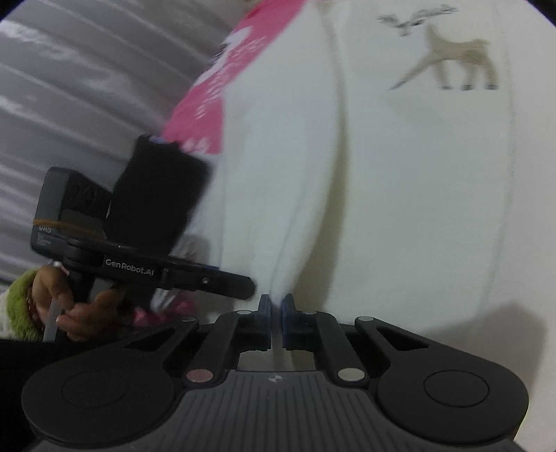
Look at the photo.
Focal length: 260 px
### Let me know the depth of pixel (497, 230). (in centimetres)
approx. 10.1 centimetres

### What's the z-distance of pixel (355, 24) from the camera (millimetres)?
approx. 226 millimetres

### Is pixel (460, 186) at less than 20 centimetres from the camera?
yes

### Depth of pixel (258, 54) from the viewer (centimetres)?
approx. 35.1 centimetres

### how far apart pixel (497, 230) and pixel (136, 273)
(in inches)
approx. 7.9 inches

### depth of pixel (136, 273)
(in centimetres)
approx. 13.3 centimetres

